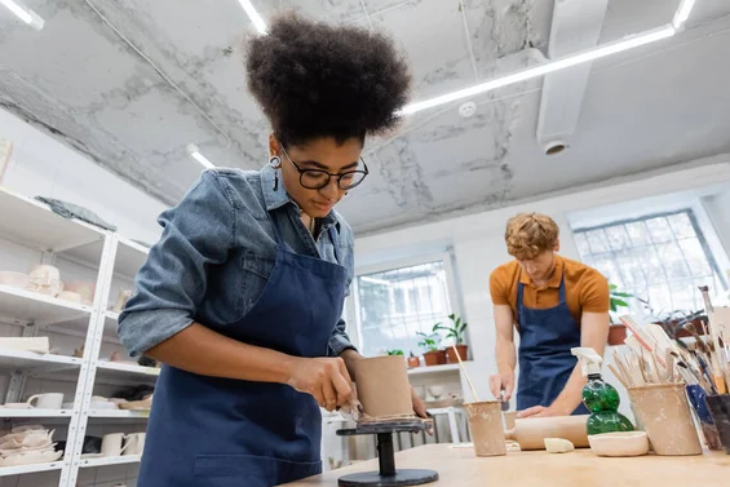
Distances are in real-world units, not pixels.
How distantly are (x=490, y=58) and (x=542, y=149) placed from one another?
3.78 ft

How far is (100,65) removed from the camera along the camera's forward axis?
94.1 inches

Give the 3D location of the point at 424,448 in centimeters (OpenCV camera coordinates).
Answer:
(16, 57, 117)

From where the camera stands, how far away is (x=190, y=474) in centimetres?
64

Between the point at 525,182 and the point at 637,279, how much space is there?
4.54 feet

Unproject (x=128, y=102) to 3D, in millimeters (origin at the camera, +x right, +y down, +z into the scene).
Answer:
(-1496, -891, 2660)

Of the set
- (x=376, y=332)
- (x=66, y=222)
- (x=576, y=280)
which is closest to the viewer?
(x=576, y=280)

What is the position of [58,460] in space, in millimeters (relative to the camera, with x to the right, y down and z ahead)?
(-1424, 1010, 1934)

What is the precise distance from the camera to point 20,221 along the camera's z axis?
90.3 inches

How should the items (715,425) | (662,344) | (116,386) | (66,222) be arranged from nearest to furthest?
(715,425) → (662,344) → (66,222) → (116,386)

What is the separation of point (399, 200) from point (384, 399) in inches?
139

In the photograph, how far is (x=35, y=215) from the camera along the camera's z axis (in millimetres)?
2254

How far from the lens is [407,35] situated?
7.85 ft

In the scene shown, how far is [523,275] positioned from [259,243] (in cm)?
146

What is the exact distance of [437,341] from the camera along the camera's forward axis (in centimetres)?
426

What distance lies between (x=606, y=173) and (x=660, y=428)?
3706 mm

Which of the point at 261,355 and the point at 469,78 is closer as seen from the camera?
the point at 261,355

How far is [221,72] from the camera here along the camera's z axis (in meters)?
2.50

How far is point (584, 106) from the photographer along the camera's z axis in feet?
9.88

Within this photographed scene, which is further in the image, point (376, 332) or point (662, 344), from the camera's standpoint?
point (376, 332)

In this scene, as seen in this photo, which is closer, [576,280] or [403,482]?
[403,482]

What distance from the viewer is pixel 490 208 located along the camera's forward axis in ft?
14.1

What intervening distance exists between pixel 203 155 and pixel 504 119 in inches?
89.4
